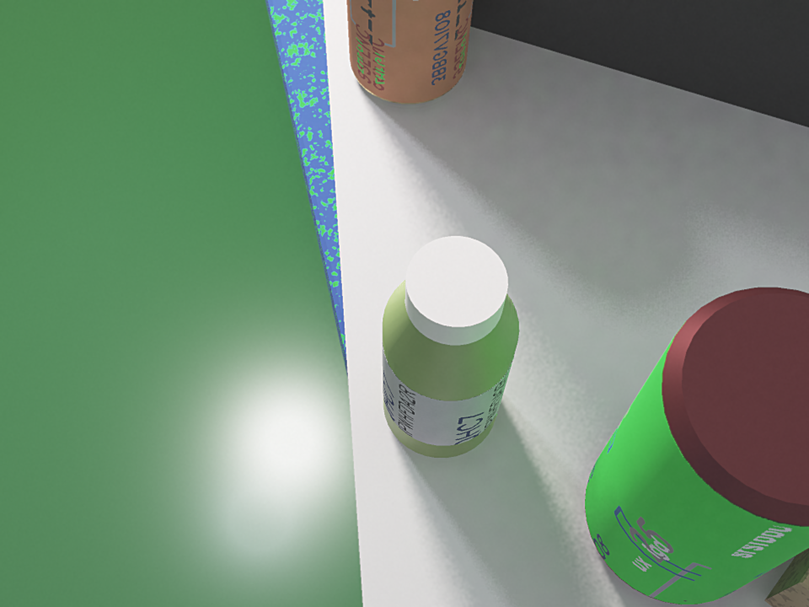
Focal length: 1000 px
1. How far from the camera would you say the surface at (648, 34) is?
0.430 m.
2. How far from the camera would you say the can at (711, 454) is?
0.248 m.
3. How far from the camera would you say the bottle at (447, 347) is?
0.299 m.
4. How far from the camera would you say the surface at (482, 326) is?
0.289 m.
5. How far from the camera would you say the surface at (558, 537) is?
0.361 m.
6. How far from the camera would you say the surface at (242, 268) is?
1.325 m.
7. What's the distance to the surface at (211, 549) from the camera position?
1.161 m.
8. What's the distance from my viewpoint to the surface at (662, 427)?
0.261 m.
